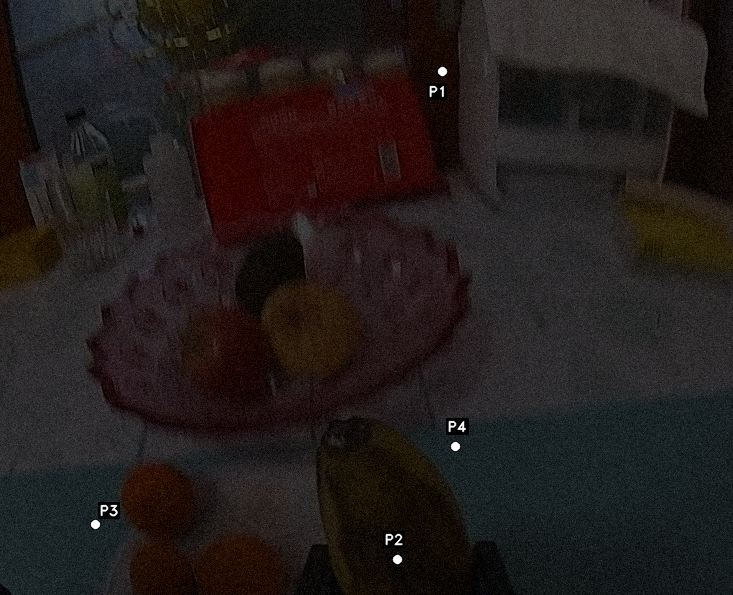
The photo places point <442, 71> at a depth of 0.682 metres.
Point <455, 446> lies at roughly 0.306 metres from the camera.
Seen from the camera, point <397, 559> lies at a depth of 0.091 metres.
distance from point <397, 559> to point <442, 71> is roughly 0.713 metres
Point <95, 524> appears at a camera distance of 0.272 metres.
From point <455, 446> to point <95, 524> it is 0.245 metres.
